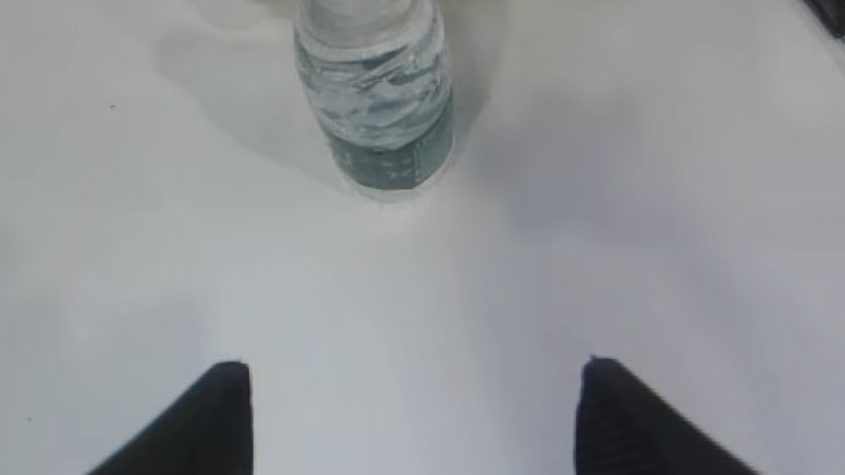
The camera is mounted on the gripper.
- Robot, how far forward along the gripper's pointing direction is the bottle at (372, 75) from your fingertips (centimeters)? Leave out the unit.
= 15.4
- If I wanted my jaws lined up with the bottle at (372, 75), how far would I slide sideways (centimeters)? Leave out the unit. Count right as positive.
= -1.3
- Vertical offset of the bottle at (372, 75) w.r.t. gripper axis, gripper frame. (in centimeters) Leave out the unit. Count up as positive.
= 2.6
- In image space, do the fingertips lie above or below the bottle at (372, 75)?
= below
